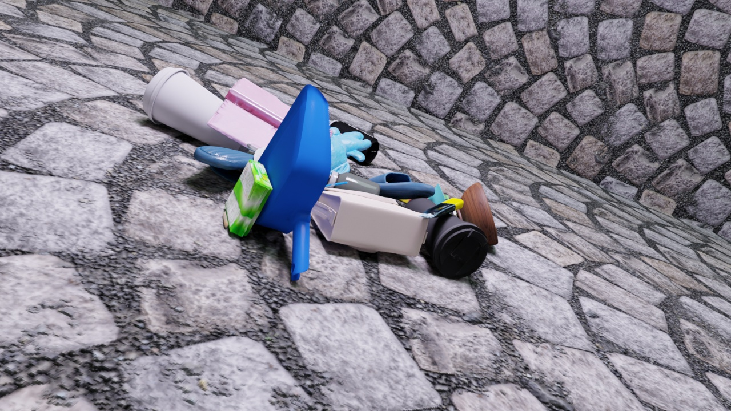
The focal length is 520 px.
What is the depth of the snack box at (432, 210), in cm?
129.4
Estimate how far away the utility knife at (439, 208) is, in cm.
95.5
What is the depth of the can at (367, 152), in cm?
147.2
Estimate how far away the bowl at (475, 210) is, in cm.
118.9
